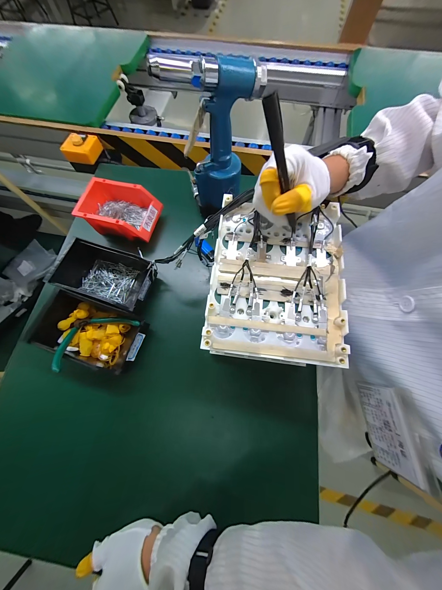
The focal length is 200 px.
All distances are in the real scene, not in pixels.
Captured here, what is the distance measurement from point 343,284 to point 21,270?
59.20 inches

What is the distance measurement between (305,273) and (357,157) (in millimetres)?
164

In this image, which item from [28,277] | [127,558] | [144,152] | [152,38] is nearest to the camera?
[127,558]

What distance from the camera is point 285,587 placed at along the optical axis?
0.173 metres

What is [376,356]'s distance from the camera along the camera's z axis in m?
0.248

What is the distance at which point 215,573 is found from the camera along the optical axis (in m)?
0.212

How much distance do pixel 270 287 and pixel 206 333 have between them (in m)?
0.107

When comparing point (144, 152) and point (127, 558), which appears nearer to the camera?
point (127, 558)

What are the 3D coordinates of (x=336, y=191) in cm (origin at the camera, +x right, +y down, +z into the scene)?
(17.7, -15.7, 30.2)

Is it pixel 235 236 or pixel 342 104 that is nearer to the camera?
pixel 235 236

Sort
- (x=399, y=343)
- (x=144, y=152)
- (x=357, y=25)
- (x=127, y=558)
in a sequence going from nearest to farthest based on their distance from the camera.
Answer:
(x=399, y=343)
(x=127, y=558)
(x=144, y=152)
(x=357, y=25)

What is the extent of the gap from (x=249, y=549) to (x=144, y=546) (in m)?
0.160

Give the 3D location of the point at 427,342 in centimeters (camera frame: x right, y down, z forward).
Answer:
(23.0, 5.3, 22.1)

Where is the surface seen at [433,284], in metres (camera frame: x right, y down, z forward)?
(0.230, -0.011, 0.214)

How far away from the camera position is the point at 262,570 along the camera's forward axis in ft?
0.628

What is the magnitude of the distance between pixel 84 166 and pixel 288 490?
0.872 metres

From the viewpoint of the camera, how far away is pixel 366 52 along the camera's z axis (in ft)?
2.186

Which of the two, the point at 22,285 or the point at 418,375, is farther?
the point at 22,285

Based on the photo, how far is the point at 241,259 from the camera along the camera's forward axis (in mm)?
286

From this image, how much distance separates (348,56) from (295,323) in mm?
1022

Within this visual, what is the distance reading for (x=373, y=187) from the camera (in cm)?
30.7

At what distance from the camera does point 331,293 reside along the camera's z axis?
0.261m

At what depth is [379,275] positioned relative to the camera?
28.8 cm
